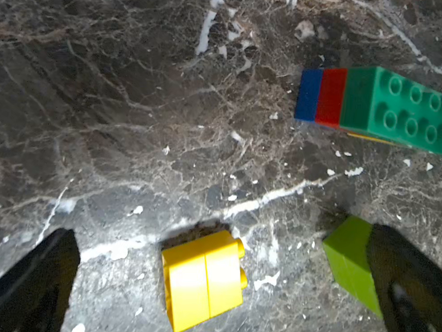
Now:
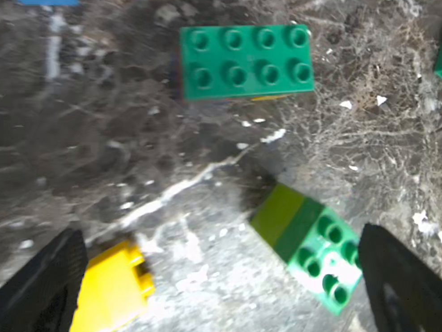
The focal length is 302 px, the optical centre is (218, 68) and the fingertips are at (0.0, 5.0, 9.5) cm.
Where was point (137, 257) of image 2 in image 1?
[242, 252]
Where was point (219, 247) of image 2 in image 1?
[292, 258]
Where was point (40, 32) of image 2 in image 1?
[200, 1]
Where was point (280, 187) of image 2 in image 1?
[353, 219]
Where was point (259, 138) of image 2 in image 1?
[344, 169]
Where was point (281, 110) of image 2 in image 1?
[364, 151]
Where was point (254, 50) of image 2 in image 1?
[404, 100]
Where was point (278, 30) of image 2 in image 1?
[422, 90]
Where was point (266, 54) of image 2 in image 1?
[412, 108]
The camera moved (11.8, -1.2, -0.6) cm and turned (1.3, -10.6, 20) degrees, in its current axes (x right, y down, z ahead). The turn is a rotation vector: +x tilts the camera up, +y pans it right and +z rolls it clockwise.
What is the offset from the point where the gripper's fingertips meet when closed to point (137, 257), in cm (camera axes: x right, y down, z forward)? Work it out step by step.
Match in image 1: (242, 252)
Lens distortion: small
Without the rotation = (242, 252) rotated by (-1.3, 10.6, -20) degrees = (368, 241)
Disparity in x = 368 - 137 = 231 px
Pixels from centre = 368 - 218 = 150 px
Depth = (focal length × move right - pixels from centre × move ahead) / disparity = (302 × 11.8 - 150 × (-0.6)) / 231 = (3563.6 - (-90)) / 231 = 3653.6 / 231 = 15.8 cm
Right of the camera ≈ -4.2 cm
Down from the camera ≈ 9.3 cm
Offset = (right, down, depth) - fingertips = (-4.2, 9.3, 15.8) - (0.0, 5.0, 9.5) = (-4.2, 4.3, 6.3) cm
Between the fingers? no
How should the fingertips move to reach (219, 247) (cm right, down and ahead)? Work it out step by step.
Match in image 1: (292, 258)
Lens distortion: small
Without the rotation = (292, 258) rotated by (-1.3, 10.6, -20) degrees = (426, 234)
Disparity in x = 426 - 219 = 207 px
Pixels from centre = 426 - 218 = 208 px
Depth = (focal length × move right - pixels from centre × move ahead) / disparity = (302 × 11.8 - 208 × (-0.6)) / 207 = (3563.6 - (-124.8)) / 207 = 3688.4 / 207 = 17.8 cm
Right of the camera ≈ 0.1 cm
Down from the camera ≈ 9.9 cm
Offset = (right, down, depth) - fingertips = (0.1, 9.9, 17.8) - (0.0, 5.0, 9.5) = (0.1, 4.9, 8.3) cm
Between the fingers? no
